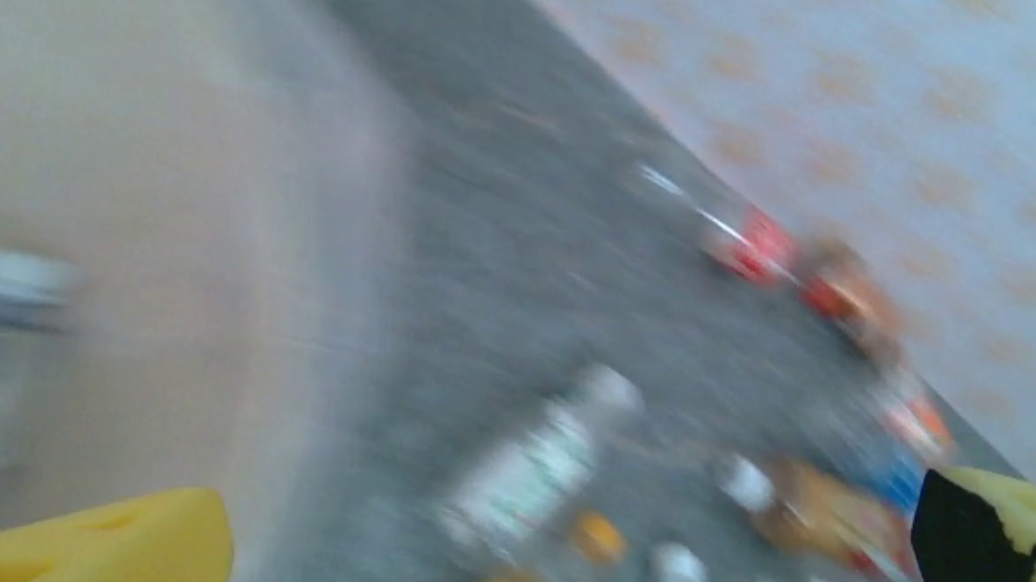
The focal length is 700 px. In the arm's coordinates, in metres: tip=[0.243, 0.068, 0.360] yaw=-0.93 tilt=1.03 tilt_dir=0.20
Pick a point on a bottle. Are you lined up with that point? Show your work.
Bottle: at (522, 482)
Spot straight below the gripper: (176, 554)
Gap right in the picture ~ 0.169 m
Gap up in the picture ~ 0.040 m
Picture right, in the arm's axes = (cos(yaw), sin(yaw)) = (cos(-0.93), sin(-0.93)) = (0.598, -0.802)
Picture up, in the arm's axes = (-sin(yaw), cos(yaw)) = (0.802, 0.598)
Move = gap right * picture right + gap up * picture up = 0.169 * (0.598, -0.802) + 0.040 * (0.802, 0.598) = (0.133, -0.112) m
Target = tip + move = (0.243, 0.068) + (0.133, -0.112) = (0.376, -0.044) m
Length of the move = sqrt(0.133**2 + (-0.112)**2) = 0.174 m
Lined up (within 0.02 m)? 0.174 >= 0.02, so no
